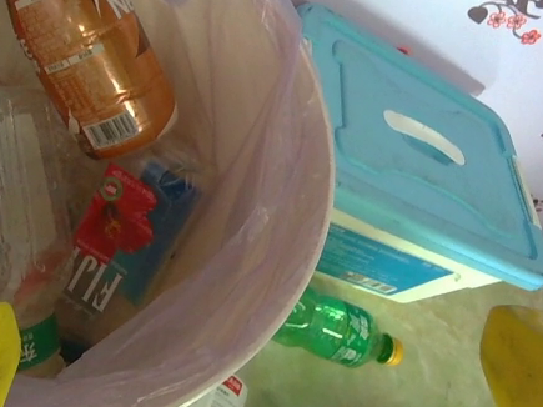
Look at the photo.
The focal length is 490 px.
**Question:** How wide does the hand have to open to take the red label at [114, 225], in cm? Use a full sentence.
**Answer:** The width across the red label at [114, 225] works out to 3.9 centimeters.

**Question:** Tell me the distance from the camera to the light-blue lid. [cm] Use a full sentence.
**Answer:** Relative to the camera, the light-blue lid sits at a depth of 48.7 centimeters.

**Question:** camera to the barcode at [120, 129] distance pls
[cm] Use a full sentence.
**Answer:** The z-distance from the camera to the barcode at [120, 129] is 24.5 centimeters.

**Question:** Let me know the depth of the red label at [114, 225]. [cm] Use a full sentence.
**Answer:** The distance between the camera and the red label at [114, 225] comes out to 27.3 centimeters.

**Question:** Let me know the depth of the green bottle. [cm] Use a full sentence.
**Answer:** The camera is separated from the green bottle by 47.7 centimeters.

